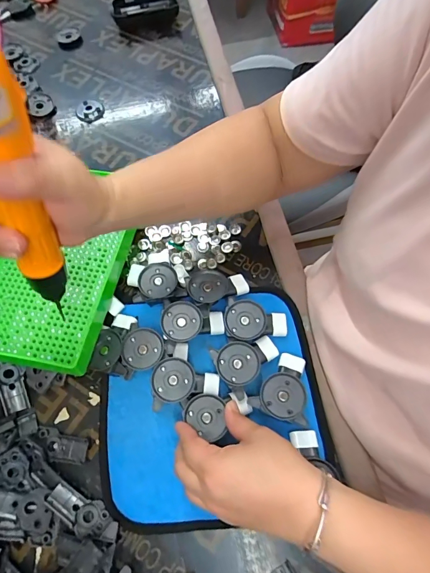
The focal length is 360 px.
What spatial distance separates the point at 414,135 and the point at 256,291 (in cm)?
21.9

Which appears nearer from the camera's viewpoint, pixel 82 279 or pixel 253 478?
pixel 253 478

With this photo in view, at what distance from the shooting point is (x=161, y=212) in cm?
30.5

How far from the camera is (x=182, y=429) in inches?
12.71

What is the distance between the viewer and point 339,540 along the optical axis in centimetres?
24.0

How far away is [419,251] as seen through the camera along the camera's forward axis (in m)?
0.24

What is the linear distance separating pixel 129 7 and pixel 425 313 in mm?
674

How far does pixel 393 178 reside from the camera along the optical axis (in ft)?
0.85

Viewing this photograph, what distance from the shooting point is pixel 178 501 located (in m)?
0.34

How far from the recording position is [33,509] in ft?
1.06

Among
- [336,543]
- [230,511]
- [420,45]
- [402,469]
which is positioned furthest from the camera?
[402,469]

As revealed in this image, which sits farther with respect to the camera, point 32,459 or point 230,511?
point 32,459

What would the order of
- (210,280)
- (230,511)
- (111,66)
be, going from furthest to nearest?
(111,66)
(210,280)
(230,511)

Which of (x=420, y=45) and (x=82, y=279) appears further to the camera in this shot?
(x=82, y=279)

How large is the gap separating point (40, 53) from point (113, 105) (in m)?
0.19

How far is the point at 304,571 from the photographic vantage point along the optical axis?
1.029 feet

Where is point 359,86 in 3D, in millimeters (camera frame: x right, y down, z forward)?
(104, -144, 261)

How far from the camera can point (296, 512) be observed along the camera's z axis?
249mm

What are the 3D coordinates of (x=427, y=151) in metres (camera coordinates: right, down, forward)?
(0.135, -0.086, 0.229)

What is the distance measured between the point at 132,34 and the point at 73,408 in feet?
1.96

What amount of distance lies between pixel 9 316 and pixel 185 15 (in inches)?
22.57

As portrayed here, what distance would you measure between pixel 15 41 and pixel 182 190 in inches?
21.31

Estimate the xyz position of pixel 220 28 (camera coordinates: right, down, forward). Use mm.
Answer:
(27, -1167, 1638)
